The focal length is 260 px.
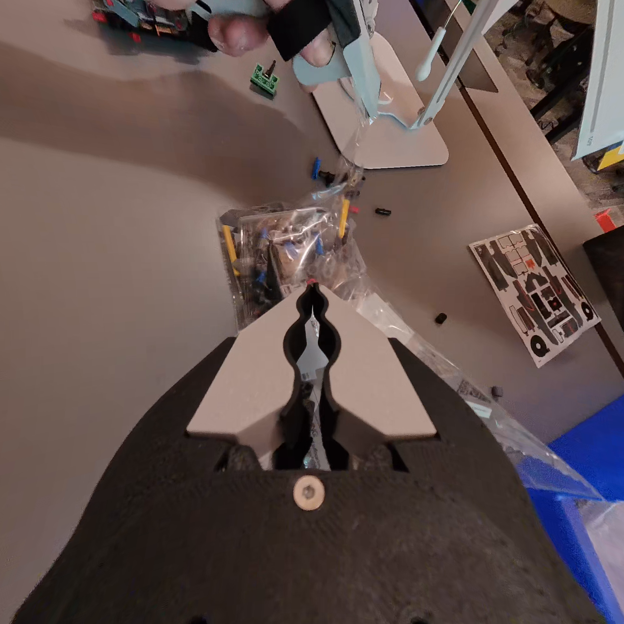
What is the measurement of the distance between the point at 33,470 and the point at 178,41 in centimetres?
34.8

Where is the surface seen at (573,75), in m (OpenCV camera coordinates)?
(1.354, -1.224, 1.355)

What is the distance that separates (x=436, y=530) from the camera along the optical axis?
0.045 m

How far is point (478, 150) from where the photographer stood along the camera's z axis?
14.56 inches

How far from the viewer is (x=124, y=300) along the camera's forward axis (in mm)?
165

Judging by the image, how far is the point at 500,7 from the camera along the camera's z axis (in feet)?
6.135

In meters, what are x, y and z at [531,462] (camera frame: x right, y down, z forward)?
(0.177, 0.121, 0.210)

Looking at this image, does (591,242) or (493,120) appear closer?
(591,242)

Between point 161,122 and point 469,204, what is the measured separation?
0.336 metres

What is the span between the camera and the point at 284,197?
0.232 meters

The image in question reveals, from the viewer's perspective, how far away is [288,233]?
0.595ft

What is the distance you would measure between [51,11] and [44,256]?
0.710 ft

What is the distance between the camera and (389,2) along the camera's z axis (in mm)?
414

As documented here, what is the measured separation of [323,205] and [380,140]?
0.475ft

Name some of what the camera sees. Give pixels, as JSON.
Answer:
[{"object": "clear parts bag", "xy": [290, 250]}]

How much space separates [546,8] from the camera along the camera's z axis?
10.365ft

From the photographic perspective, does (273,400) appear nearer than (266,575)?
No

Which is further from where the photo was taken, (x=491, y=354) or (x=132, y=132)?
(x=491, y=354)
